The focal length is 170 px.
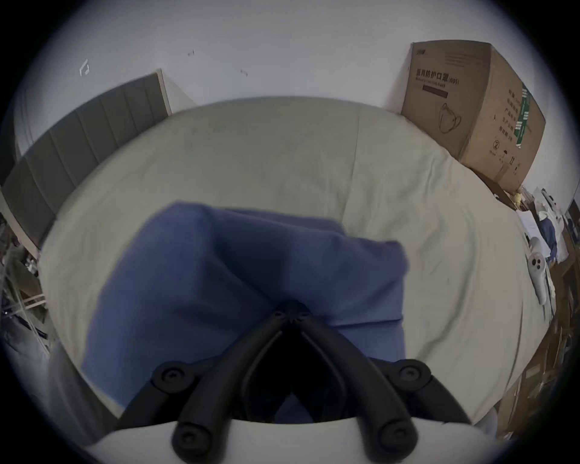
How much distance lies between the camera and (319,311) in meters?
0.110

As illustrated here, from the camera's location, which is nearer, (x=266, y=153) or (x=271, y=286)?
(x=271, y=286)

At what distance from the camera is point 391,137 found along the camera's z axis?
359 millimetres

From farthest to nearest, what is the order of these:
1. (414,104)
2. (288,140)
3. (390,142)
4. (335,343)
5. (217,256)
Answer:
1. (414,104)
2. (390,142)
3. (288,140)
4. (217,256)
5. (335,343)

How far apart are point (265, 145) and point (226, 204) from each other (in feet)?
0.539

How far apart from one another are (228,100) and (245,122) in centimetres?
67.4

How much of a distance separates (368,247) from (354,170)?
15.0cm

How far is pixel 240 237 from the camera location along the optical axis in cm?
12.8

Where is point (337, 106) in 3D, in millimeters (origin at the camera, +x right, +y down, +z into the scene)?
(202, -531, 580)

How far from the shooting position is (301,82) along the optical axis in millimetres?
709

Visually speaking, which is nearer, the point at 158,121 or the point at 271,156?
the point at 271,156

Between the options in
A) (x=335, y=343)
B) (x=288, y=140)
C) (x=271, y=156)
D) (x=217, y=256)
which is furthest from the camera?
(x=288, y=140)

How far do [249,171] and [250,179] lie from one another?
1.9 centimetres

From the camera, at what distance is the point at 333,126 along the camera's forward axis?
1.204ft

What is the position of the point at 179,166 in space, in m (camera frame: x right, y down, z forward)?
(-0.201, -0.120, 0.257)

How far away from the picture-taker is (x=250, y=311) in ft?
0.371

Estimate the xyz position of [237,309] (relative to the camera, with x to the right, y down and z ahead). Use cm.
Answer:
(-3.8, 5.6, 11.3)

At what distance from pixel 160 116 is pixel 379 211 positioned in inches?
52.26

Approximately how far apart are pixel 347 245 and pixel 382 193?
12.4 centimetres

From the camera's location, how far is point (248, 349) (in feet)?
0.202

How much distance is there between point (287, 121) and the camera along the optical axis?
38.5cm

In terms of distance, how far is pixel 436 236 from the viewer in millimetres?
159

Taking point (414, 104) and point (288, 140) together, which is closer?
point (288, 140)
